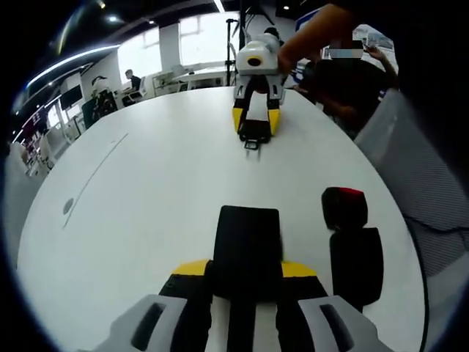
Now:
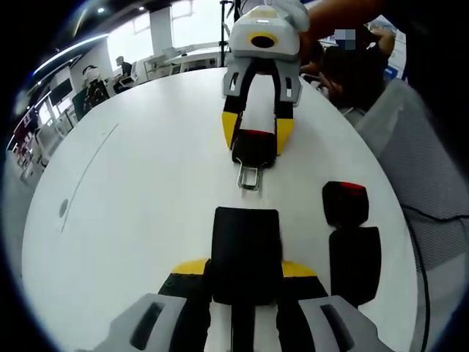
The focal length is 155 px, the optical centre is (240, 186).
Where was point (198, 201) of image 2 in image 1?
[202, 203]
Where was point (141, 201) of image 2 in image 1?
[148, 201]
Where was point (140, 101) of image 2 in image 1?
[149, 114]
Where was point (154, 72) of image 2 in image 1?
[162, 88]
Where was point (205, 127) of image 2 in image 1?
[211, 139]
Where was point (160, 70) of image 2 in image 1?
[168, 87]
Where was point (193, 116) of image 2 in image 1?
[200, 129]
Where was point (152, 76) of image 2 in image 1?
[160, 92]
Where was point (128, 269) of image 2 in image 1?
[128, 264]
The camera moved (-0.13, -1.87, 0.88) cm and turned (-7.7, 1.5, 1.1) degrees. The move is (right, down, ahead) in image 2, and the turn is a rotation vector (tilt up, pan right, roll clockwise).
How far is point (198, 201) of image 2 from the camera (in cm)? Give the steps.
Same point in image 1: (202, 203)
Lens distortion: small
Corrected for the turn = (202, 203) rotated by (7.7, -1.5, -1.1) degrees = (198, 183)
Shift in y = 183 - 201 = -18 px
Pixels from centre = 183 - 186 = -3 px
Depth = (focal length × move down - pixels from centre × move ahead) / shift = (155 × (-1.87) - (-3) × 0.88) / (-18) = (-289.85 - (-2.64)) / (-18) = -287.21 / (-18) = 16.0 cm
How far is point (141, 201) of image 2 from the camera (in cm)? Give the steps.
Same point in image 1: (148, 201)
Lens distortion: too large to triangulate
Depth by eye ≈ 15.7 cm
